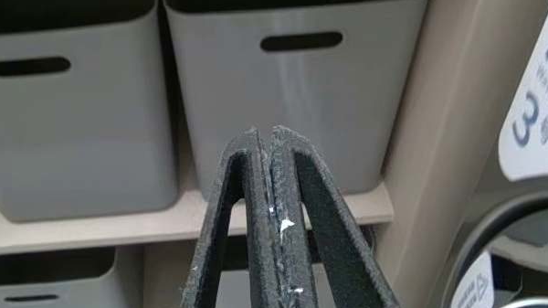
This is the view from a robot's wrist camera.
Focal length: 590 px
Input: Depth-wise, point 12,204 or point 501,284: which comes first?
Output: The closer one is point 501,284.
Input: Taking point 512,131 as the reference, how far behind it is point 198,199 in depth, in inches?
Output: 12.3in.
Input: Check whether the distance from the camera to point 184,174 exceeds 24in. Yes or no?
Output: Yes.
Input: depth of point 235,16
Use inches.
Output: Point 235,16 sits about 21.1in away.
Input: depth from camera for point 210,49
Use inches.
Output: Around 22.2in.
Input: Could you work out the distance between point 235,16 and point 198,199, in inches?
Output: I'd say 11.8in.
